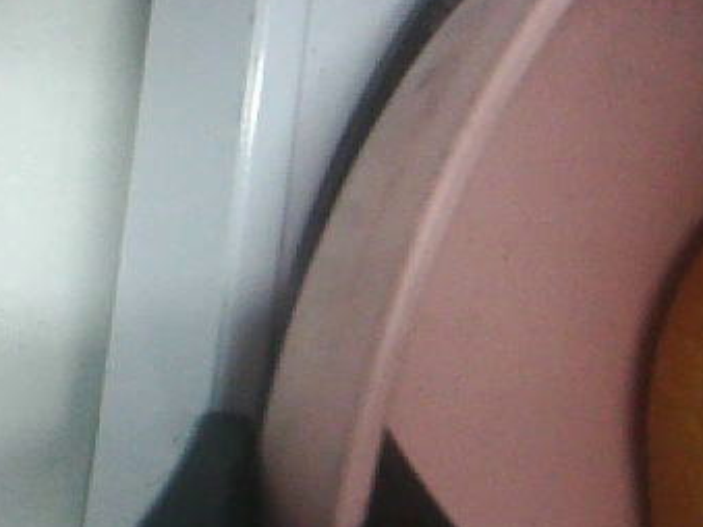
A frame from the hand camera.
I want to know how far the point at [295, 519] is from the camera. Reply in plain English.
The point at [295, 519] sits 9.8cm from the camera.
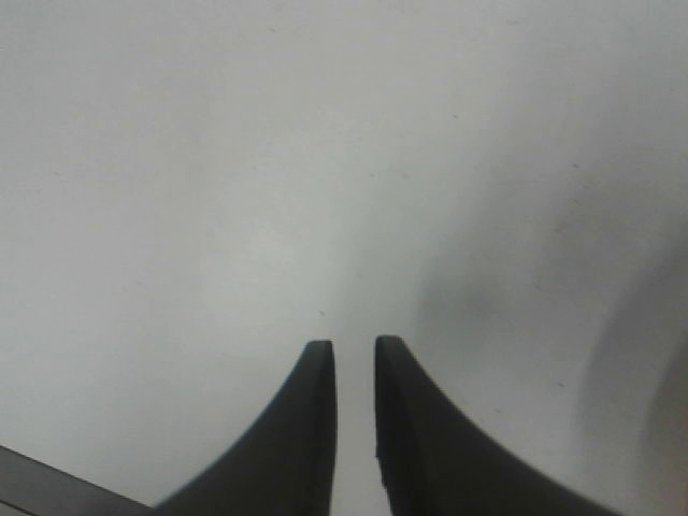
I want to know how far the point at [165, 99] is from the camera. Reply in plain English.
The point at [165, 99] sits 20.5cm from the camera.
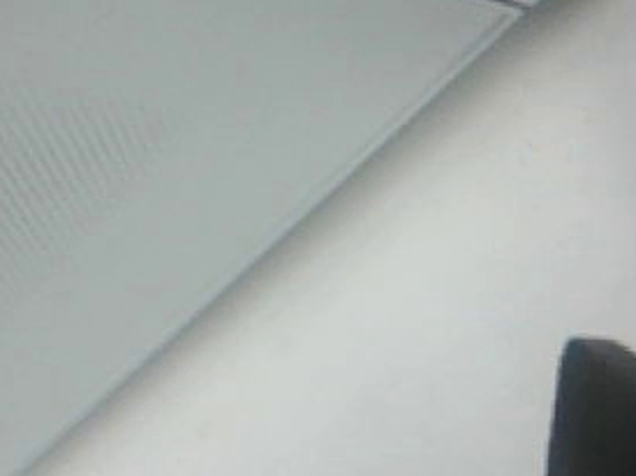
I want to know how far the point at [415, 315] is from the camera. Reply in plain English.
The point at [415, 315] sits 23.1cm from the camera.
